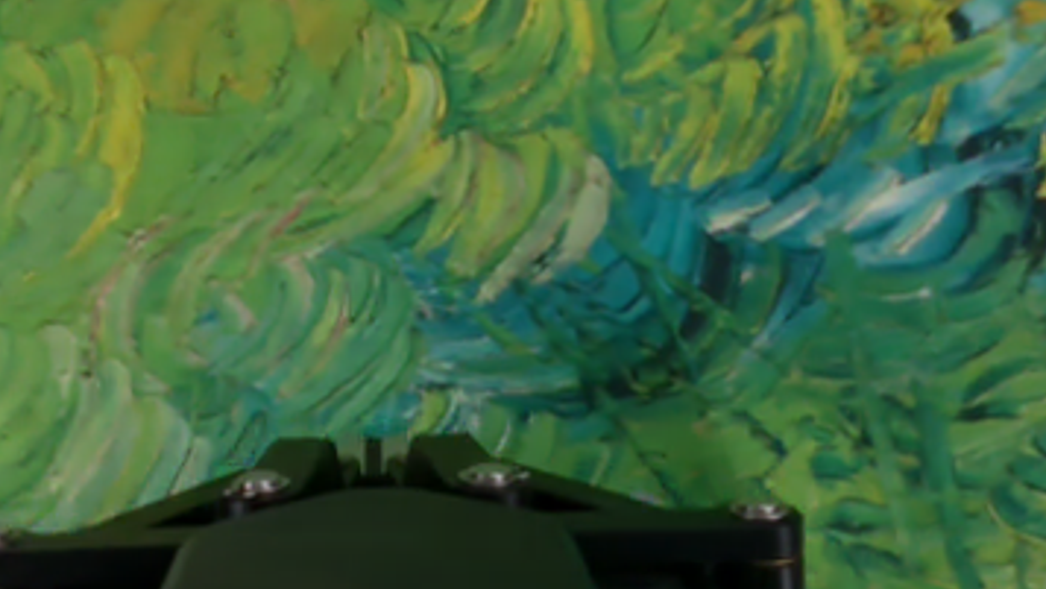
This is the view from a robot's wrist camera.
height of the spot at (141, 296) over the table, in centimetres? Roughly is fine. 0 cm
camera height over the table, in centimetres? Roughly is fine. 41 cm
